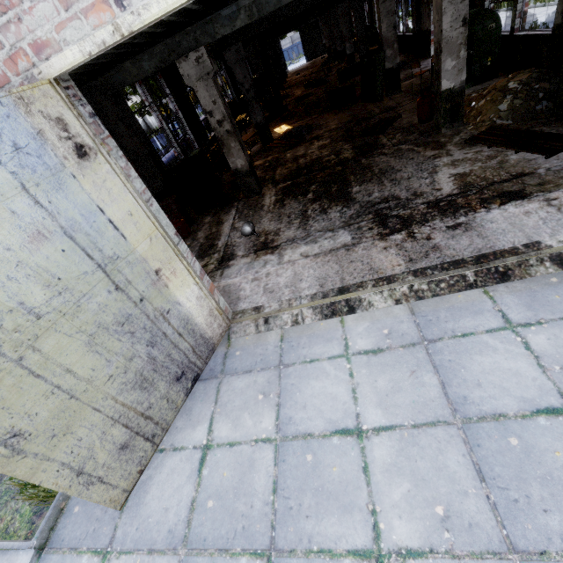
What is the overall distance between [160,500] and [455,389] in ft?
12.1

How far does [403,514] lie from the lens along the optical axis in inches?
101

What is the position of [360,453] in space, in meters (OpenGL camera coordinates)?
(0.84, -1.84, -3.02)

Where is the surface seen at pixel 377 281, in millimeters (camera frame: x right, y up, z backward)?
(1575, -7, -4602)

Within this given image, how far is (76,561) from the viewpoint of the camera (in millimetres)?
3223

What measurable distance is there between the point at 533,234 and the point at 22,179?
633 cm

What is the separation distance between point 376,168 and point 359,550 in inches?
305

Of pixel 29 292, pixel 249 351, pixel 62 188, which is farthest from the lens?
pixel 249 351

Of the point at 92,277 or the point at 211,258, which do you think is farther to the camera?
the point at 211,258

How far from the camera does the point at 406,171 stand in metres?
6.96

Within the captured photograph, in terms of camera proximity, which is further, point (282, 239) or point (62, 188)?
point (282, 239)

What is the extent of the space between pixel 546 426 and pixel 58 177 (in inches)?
208

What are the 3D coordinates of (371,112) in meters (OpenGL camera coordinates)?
(3.72, 6.99, -11.62)

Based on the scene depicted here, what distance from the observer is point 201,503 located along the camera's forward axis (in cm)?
321

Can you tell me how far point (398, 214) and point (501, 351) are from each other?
333 cm

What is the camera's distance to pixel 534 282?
374 cm

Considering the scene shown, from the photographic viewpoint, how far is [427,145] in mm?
7594

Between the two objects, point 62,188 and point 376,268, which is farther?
point 376,268

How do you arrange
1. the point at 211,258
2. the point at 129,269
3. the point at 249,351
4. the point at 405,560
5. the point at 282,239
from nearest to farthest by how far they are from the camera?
the point at 405,560 < the point at 129,269 < the point at 249,351 < the point at 282,239 < the point at 211,258

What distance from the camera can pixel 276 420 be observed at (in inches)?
142

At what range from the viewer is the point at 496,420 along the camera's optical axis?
9.24 feet

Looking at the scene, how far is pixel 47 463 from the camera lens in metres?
2.72

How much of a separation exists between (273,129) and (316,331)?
579 inches
